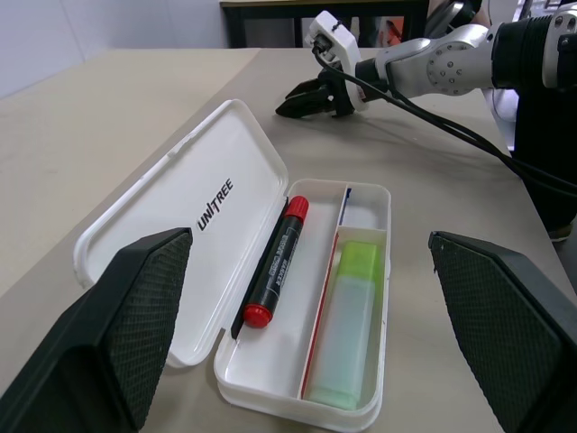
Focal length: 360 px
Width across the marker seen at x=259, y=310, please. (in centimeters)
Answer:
1.5 centimeters
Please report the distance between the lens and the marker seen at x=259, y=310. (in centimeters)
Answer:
21.1 centimeters
